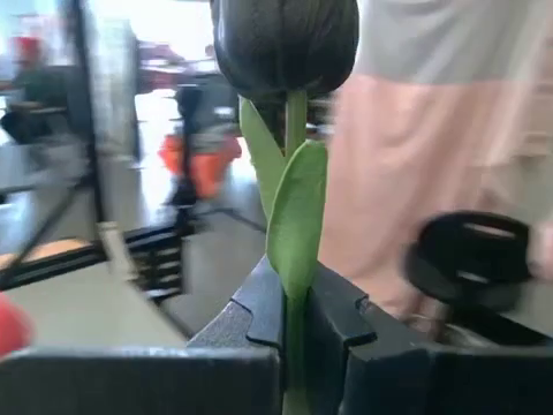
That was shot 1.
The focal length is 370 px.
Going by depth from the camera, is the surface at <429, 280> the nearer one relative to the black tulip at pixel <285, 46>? No.
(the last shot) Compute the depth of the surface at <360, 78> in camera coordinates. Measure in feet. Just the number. 7.0
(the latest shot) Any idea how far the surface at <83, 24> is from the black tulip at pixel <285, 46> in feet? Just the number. 2.6
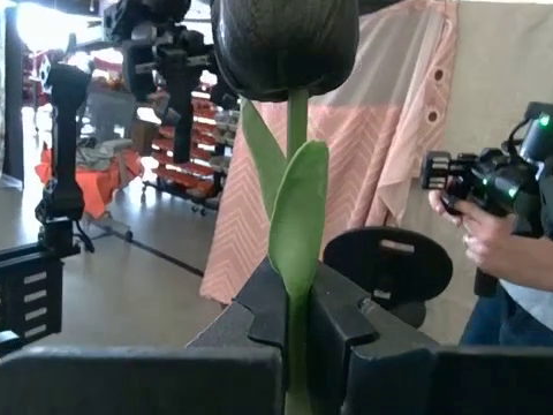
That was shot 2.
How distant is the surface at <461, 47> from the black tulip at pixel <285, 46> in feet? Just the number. 5.9
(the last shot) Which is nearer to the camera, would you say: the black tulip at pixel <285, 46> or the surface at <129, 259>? black tulip at pixel <285, 46>
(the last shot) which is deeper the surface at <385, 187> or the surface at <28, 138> surface at <28, 138>
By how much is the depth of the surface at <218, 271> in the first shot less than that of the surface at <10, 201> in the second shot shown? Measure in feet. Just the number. 2.5
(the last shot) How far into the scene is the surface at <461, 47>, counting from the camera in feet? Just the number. 5.2
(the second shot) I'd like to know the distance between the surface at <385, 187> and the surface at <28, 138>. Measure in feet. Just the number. 11.7
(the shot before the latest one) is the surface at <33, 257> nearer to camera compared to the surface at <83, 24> No.
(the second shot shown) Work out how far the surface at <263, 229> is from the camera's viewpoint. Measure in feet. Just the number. 7.2
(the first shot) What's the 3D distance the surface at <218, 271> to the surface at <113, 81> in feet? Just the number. 9.4
